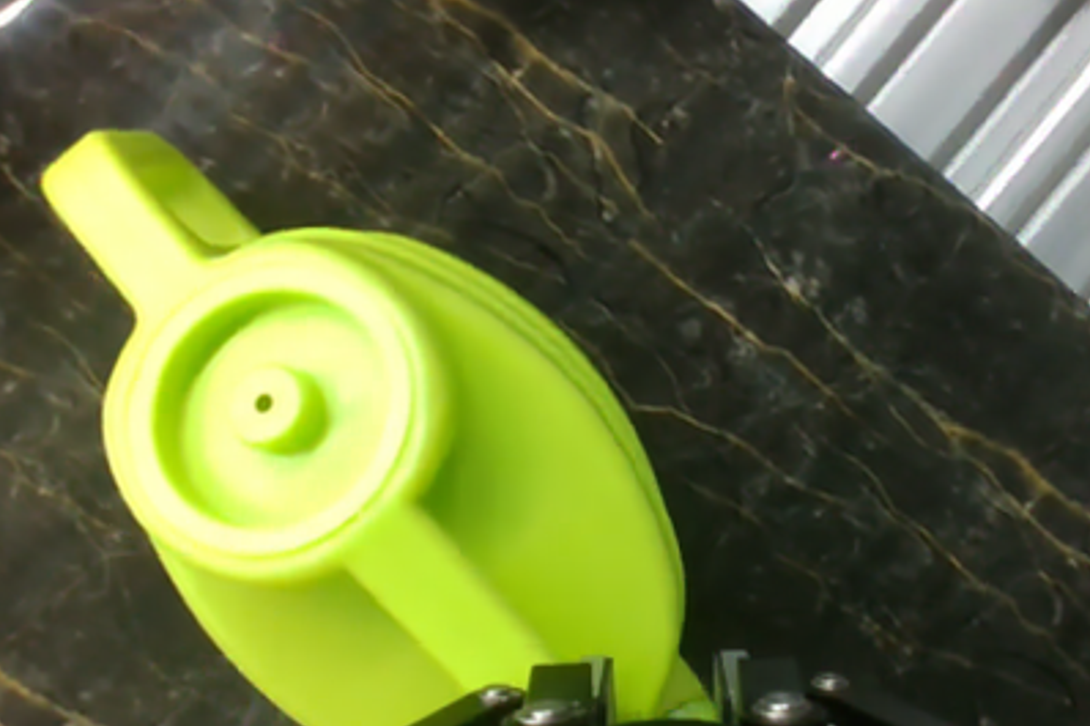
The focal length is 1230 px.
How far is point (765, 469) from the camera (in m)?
0.475
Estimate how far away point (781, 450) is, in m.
0.476
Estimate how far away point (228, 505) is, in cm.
29.6
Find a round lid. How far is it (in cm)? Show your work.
Position in the image: (275, 428)
Edges: (138, 512), (408, 311)
Size in pixels = √((408 − 138)² + (512 − 311)²) = 337 px
True size ≈ 7.8 cm
Distance = focal length × true size ÷ size in pixels = 1230 × 7.8 ÷ 337 = 28.5 cm
